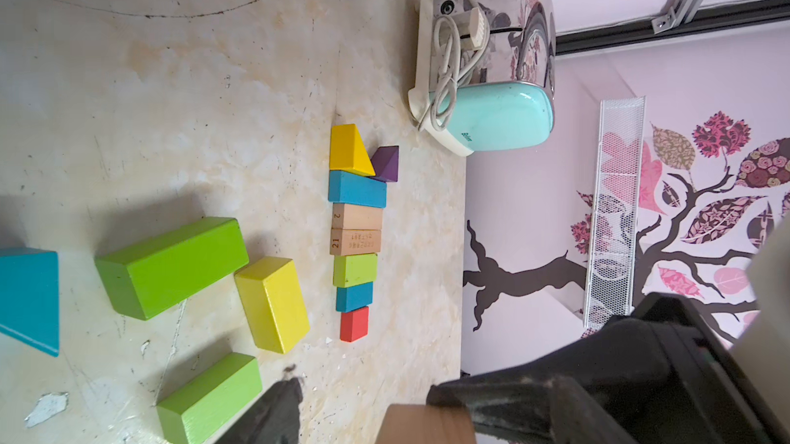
Prompt: Along the approach vector, what's the offset from the TCP to the light green block located at (197, 410)?
Response: 6 centimeters

Prompt: In image space from the wrist cam, does the gripper go up or down toward the light green block located at (197, 410)?
Response: down

Prompt: quick check: the light green block located at (197, 410) left or right of the tool tip
Response: left

